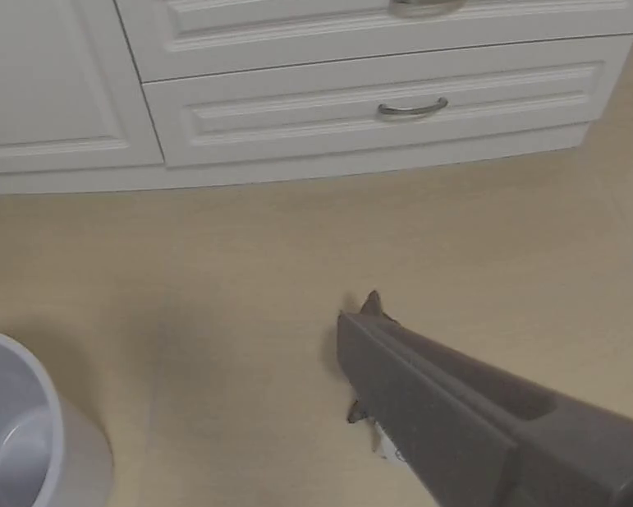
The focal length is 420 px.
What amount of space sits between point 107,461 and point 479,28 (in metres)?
0.734

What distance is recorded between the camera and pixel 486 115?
705 mm

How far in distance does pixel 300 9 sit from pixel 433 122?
12.29 inches

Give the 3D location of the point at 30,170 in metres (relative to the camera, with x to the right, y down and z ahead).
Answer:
(-0.512, -0.130, 0.651)

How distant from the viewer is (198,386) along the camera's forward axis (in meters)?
0.593

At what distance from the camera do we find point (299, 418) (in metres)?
0.587

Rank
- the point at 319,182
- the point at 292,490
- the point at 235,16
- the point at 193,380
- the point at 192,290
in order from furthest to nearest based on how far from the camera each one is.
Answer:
the point at 319,182, the point at 192,290, the point at 193,380, the point at 292,490, the point at 235,16

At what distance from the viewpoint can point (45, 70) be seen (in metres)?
0.471

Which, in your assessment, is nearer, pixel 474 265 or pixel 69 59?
pixel 69 59

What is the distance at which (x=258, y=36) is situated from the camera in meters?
0.498

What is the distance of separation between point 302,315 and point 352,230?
0.556 feet

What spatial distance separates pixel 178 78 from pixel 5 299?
0.484 metres

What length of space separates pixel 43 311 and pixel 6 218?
24.0 cm

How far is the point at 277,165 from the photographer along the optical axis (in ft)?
2.410

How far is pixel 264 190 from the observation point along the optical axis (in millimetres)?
772

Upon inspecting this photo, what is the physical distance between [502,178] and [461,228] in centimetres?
14.4

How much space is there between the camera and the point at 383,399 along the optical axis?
0.100 meters

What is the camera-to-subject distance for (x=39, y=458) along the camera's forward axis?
501 mm

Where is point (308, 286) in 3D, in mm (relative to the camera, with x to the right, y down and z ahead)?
(-11, 49, 685)

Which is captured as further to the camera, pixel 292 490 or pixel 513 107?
pixel 513 107

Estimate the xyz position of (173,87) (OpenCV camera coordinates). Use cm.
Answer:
(-19.0, -22.8, 54.3)

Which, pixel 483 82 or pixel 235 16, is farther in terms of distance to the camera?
pixel 483 82

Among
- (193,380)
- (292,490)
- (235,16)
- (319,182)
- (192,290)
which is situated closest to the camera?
(235,16)
